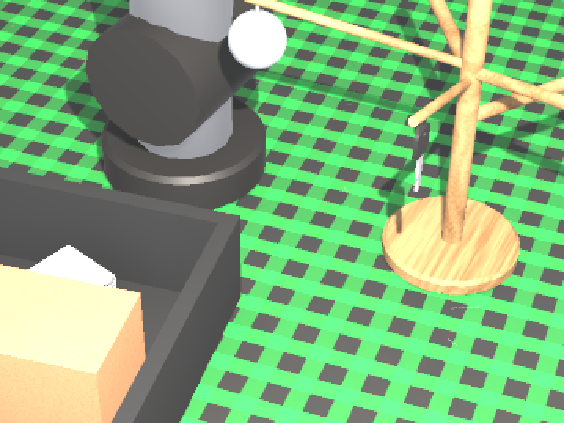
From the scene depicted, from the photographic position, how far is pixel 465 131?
0.937m

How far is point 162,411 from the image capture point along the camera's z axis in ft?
2.757

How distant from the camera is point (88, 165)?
1.092m

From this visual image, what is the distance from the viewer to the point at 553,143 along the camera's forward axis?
112.5 cm

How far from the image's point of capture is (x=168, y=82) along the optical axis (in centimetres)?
97.4

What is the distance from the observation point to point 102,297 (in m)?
0.857

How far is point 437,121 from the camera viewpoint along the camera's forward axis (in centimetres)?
114.6

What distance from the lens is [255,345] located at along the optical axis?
94.0cm
